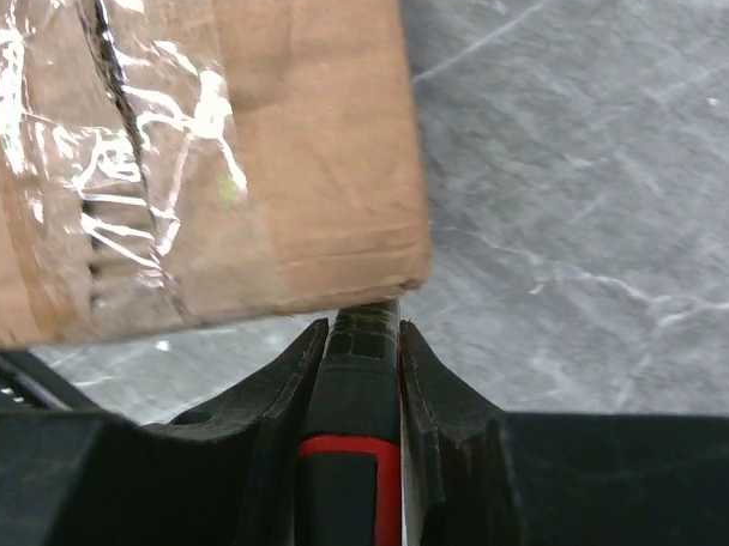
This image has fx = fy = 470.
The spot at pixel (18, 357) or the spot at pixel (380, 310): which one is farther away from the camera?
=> the spot at pixel (18, 357)
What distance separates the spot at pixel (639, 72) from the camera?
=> 27.7 cm
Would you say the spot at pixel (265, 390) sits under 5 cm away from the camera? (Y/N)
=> N
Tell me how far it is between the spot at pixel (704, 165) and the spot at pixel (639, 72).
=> 7.1 cm
